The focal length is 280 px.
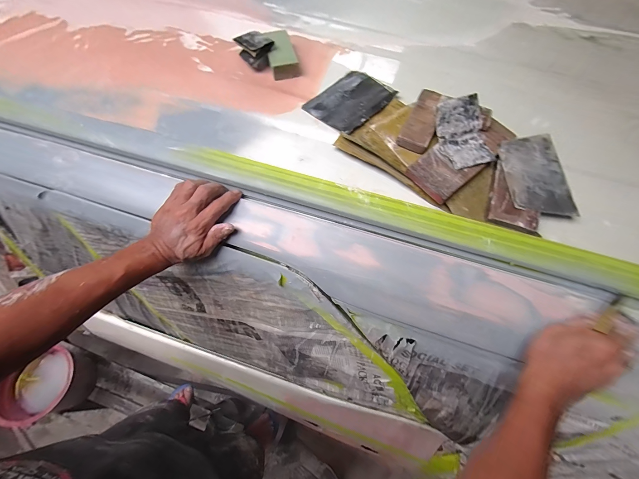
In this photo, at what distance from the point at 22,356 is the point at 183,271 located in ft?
0.746

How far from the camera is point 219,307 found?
0.559 meters

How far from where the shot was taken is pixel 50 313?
1.057 feet

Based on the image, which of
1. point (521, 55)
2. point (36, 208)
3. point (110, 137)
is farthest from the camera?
point (521, 55)

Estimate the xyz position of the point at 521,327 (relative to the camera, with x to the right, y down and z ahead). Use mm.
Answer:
(291, 127, 396)

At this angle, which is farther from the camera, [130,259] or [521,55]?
[521,55]

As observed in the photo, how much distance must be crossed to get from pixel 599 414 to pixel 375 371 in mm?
358

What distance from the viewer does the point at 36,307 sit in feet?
1.027

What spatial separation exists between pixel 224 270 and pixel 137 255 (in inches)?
4.96

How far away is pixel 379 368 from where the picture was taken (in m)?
0.528

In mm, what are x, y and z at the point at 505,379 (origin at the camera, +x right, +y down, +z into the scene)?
(303, 227, 447)

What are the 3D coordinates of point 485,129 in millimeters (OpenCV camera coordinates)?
(266, -177, 442)

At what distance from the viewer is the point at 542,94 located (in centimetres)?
51.5

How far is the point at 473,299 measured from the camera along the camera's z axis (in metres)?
0.402

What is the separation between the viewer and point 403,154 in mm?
458

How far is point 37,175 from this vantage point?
46.5 cm

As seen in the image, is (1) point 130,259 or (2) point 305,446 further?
(2) point 305,446

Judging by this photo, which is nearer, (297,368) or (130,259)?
(130,259)

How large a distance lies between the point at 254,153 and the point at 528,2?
0.787 metres

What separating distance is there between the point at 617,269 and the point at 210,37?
0.792m

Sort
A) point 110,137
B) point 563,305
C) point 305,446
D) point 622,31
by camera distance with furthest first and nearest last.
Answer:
point 305,446 > point 622,31 > point 110,137 > point 563,305

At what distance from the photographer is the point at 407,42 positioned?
1.897 feet

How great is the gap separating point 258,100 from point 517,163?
462 mm
